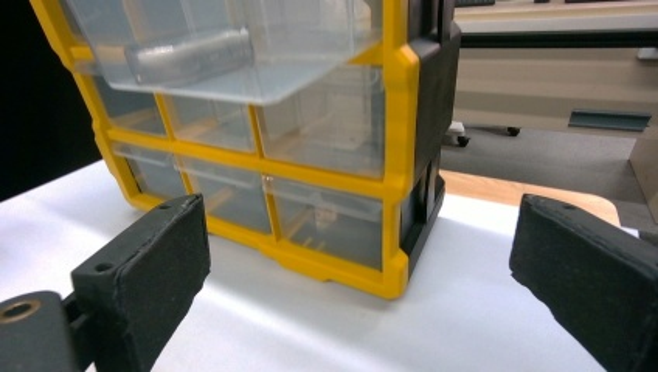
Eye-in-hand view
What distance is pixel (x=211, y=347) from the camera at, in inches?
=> 10.9 in
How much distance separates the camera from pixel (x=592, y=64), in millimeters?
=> 1119 mm
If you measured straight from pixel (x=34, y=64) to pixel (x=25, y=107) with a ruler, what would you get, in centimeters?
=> 16.5 cm
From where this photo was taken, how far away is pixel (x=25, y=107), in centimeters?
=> 124.9 cm
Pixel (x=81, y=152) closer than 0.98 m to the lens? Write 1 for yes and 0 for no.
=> 0
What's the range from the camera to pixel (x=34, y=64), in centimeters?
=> 122.9 cm
